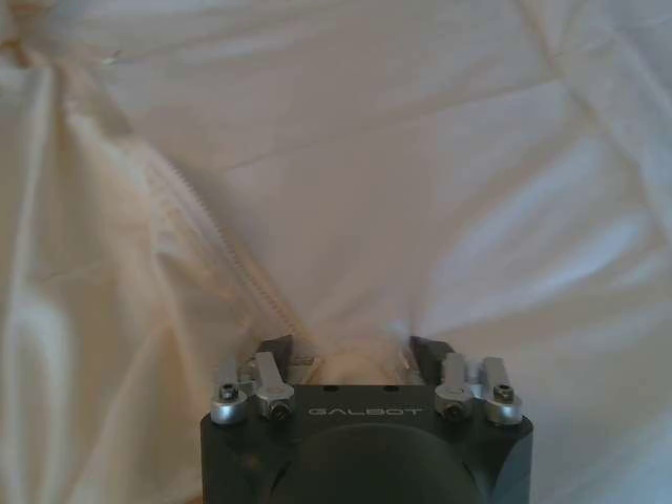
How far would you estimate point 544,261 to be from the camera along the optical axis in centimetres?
22.9

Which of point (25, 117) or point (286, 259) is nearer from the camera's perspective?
point (286, 259)

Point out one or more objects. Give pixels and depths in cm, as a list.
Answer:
- cream fabric (106, 264): 26.5 cm

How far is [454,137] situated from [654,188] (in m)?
0.120

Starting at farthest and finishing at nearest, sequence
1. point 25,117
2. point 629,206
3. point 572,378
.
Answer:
point 25,117 > point 629,206 > point 572,378

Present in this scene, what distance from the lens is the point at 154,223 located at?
26.5 centimetres

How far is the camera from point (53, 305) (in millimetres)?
244

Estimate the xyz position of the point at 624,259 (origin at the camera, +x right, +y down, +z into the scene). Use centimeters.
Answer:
(16.2, 0.2, 22.7)

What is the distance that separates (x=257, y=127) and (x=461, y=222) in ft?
0.483

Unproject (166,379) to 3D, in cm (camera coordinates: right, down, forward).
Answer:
(-8.7, 6.5, 21.5)

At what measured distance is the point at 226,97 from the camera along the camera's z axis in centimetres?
29.1

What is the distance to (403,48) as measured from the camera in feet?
0.998

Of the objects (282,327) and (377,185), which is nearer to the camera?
(282,327)

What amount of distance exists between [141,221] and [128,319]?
6.8cm

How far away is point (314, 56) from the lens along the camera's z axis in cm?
30.6

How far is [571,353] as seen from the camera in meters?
0.209

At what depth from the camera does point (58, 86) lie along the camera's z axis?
0.960ft

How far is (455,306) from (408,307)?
0.98 inches
